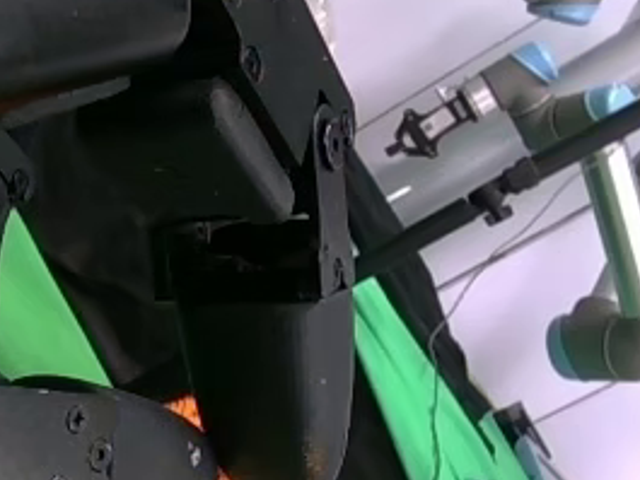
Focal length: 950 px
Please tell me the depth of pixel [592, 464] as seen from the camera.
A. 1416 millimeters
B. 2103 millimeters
B
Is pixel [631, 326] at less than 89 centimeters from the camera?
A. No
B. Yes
A
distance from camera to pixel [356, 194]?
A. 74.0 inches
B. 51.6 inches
B
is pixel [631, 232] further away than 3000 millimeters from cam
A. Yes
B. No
B
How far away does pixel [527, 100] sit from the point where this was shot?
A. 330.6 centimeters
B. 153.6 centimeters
B
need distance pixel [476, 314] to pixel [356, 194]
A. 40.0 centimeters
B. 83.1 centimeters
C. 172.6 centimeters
B
